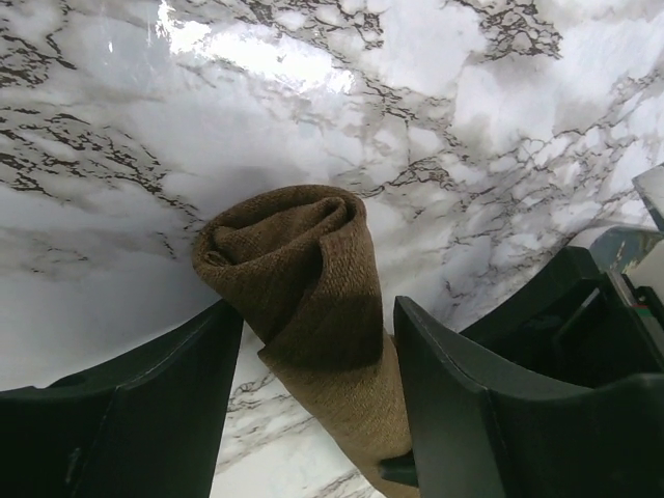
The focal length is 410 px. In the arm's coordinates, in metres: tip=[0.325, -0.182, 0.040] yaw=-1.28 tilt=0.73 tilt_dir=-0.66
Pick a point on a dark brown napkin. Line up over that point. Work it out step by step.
Dark brown napkin: pixel (286, 254)
Going straight down, the gripper lands at: (317, 305)
Gap right in the image: about -0.017 m
Gap up in the image: about 0.030 m
Image right, in the arm's axes = (cos(yaw), sin(yaw)) = (cos(-1.28), sin(-1.28)) = (0.287, -0.958)
Image up, in the arm's axes = (-sin(yaw), cos(yaw)) = (0.958, 0.287)
Move = gap right * image right + gap up * image up = -0.017 * (0.287, -0.958) + 0.030 * (0.958, 0.287) = (0.024, 0.025) m
Goal = tip + move = (0.325, -0.182) + (0.024, 0.025) = (0.349, -0.157) m
Length of the move = sqrt(0.024^2 + 0.025^2) = 0.035 m
Lined up already (within 0.02 m)? 0.035 >= 0.02, so no
